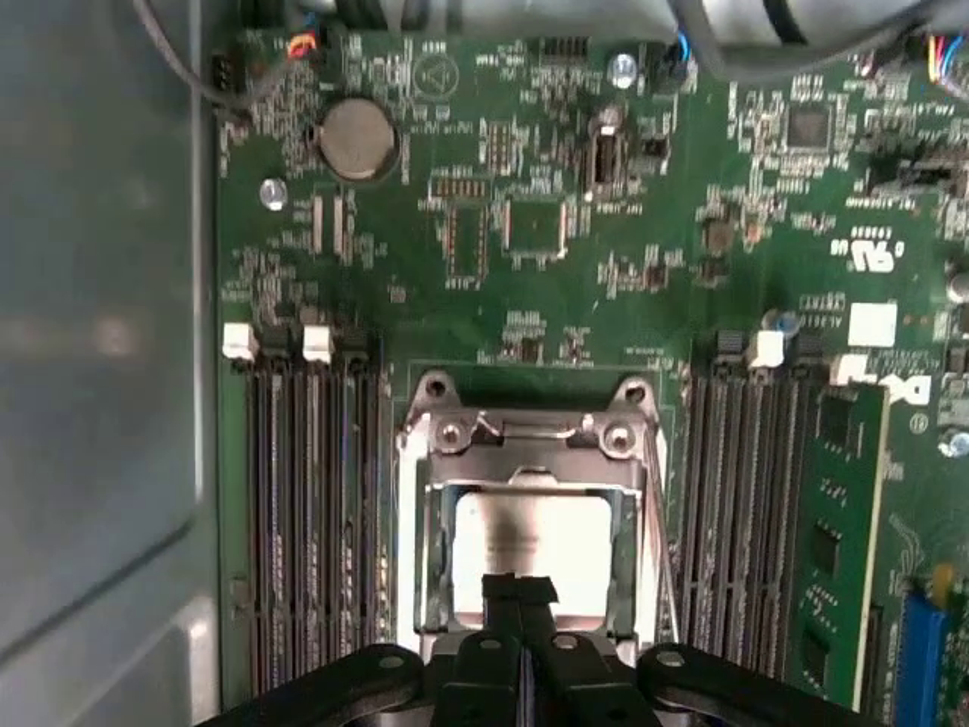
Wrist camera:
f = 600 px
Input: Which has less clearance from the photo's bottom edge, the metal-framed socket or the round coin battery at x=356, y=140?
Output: the metal-framed socket
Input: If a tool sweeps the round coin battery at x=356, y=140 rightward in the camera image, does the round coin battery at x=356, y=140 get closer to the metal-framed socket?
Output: yes
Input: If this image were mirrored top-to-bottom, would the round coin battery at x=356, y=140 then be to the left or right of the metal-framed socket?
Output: left
